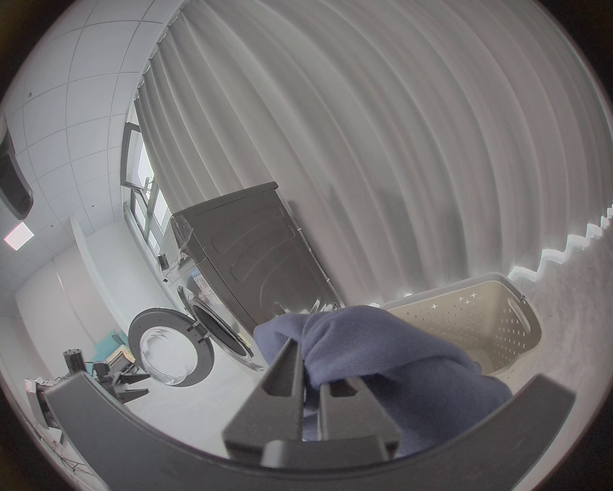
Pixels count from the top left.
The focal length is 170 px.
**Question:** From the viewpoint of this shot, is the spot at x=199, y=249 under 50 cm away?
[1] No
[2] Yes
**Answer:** [2]

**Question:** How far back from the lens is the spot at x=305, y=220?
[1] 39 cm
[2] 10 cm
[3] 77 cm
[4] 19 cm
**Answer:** [3]

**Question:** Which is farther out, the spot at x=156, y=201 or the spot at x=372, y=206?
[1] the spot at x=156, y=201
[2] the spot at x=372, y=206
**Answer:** [1]

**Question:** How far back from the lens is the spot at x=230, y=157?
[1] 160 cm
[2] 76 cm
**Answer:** [2]

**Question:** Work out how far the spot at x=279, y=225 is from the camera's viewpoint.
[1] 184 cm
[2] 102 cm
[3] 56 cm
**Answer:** [3]

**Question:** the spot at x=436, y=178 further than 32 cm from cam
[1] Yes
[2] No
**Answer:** [1]

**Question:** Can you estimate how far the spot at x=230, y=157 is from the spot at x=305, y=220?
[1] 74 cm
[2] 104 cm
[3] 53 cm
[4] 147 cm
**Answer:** [3]

